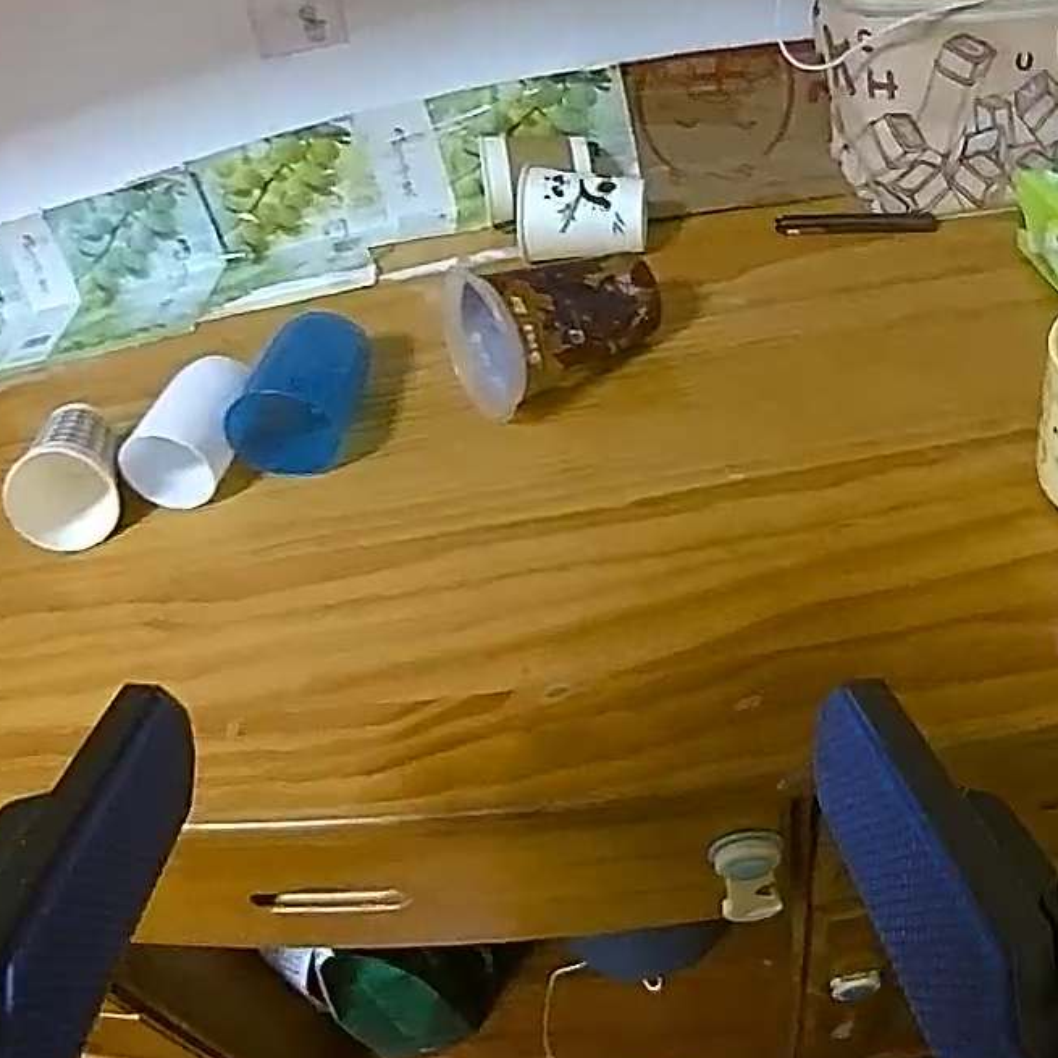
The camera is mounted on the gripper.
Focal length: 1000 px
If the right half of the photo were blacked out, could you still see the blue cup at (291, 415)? Yes.
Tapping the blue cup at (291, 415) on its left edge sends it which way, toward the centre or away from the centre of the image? Toward the centre.
